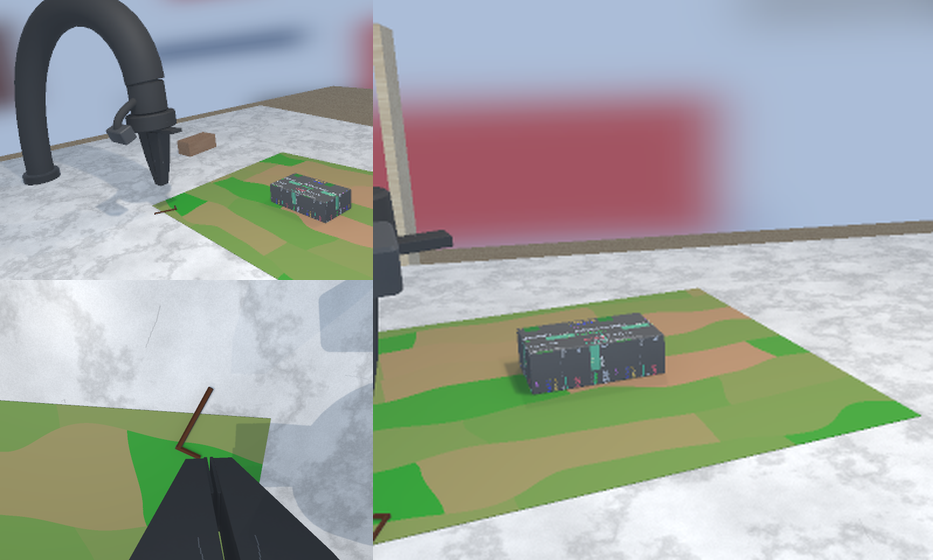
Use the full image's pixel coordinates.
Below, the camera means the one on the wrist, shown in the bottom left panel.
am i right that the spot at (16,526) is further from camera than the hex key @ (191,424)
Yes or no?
yes
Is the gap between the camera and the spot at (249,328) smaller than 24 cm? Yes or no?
yes
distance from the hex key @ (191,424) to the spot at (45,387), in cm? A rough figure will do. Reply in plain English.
The hex key @ (191,424) and the spot at (45,387) are 8 cm apart.
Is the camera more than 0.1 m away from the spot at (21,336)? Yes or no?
yes
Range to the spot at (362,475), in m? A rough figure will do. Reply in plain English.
From the lens, the spot at (362,475) is about 0.17 m away.
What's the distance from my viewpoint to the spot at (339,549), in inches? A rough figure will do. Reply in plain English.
The range from the camera to the spot at (339,549) is 7 in.
